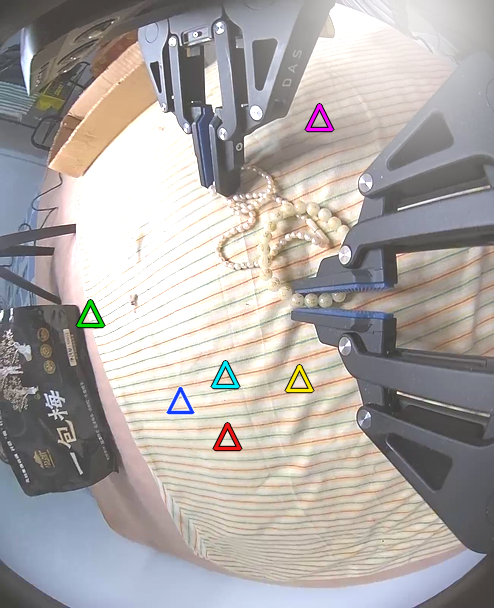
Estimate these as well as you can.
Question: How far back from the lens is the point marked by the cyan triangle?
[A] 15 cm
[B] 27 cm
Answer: [A] 15 cm

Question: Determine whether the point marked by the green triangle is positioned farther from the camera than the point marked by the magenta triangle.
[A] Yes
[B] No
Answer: [A] Yes

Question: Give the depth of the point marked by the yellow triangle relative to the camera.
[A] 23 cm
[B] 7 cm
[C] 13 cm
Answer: [C] 13 cm

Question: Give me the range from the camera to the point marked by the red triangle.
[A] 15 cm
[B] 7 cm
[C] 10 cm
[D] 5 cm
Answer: [A] 15 cm

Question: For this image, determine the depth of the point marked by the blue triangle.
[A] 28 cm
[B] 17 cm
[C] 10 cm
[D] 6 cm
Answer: [B] 17 cm

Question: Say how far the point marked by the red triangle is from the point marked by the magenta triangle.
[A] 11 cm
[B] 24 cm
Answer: [B] 24 cm

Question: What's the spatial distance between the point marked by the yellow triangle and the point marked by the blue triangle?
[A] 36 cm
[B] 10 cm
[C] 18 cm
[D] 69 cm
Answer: [B] 10 cm

